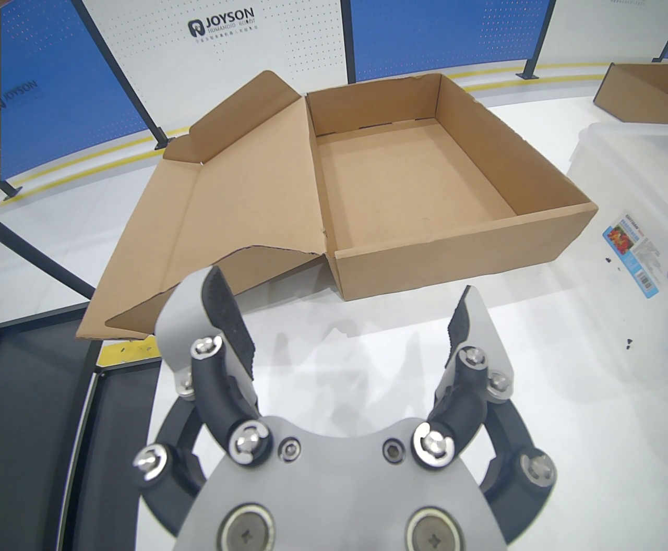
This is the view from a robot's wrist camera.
In this image, the depth of the spot at (294,320) is roughly 24.3 cm.
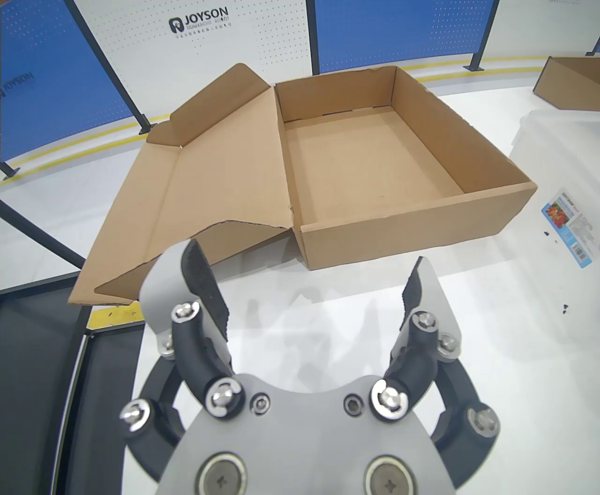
In this image, the depth of the spot at (508,311) is roughly 19.2 cm.
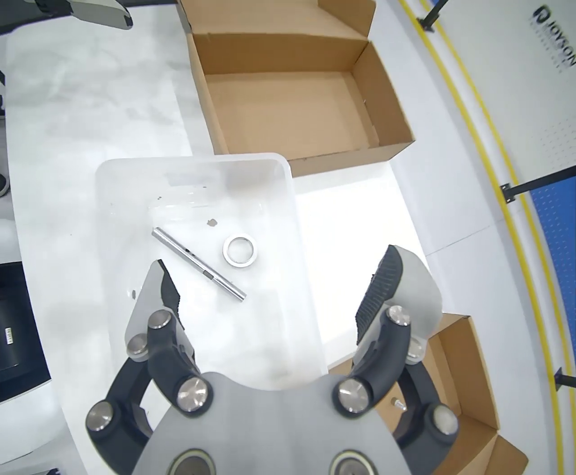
In this image, the depth of the spot at (453,300) is roughly 115.8 cm.
